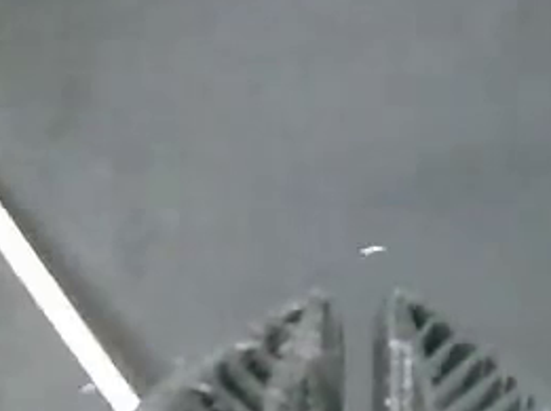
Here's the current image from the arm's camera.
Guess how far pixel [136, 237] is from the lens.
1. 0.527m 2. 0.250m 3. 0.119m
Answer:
2
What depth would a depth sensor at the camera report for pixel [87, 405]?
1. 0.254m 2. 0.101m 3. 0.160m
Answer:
1
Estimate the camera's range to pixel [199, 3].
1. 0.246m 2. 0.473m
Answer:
1
